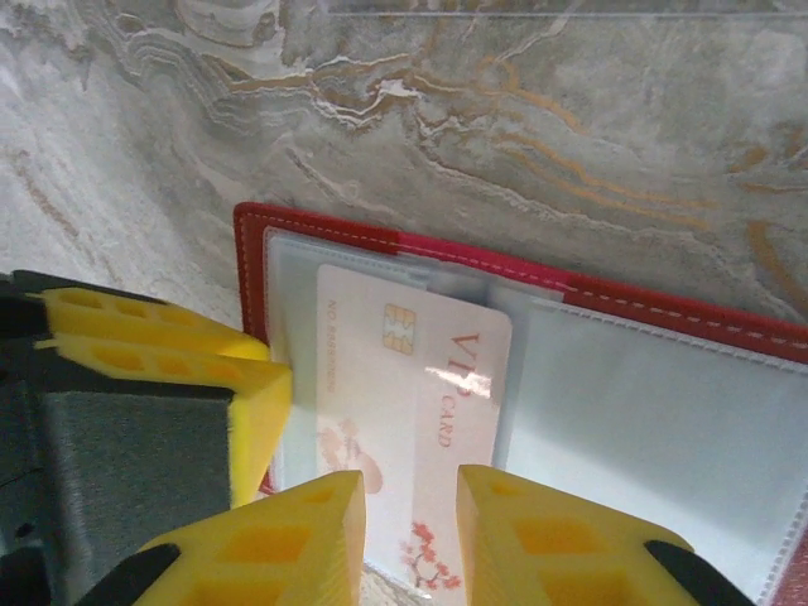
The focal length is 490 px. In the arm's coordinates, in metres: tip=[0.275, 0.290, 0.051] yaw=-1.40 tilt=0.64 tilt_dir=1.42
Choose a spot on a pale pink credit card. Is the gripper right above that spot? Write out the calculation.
Pale pink credit card: pixel (417, 368)
Where the gripper would land: (480, 427)
Error right in the picture ≈ -0.016 m
Error up in the picture ≈ 0.012 m
Picture right, in the arm's axes = (cos(yaw), sin(yaw)) = (cos(-1.40), sin(-1.40)) = (0.170, -0.985)
Picture up, in the arm's axes = (-sin(yaw), cos(yaw)) = (0.985, 0.170)
Move = error right · picture right + error up · picture up = -0.016 · (0.170, -0.985) + 0.012 · (0.985, 0.170) = (0.009, 0.018) m
New position = tip + move = (0.275, 0.290) + (0.009, 0.018) = (0.284, 0.308) m
Distance to move = √(0.009² + 0.018²) = 0.02012 m
Lined up (within 0.02 m)? 0.02012 ≥ 0.02, so no
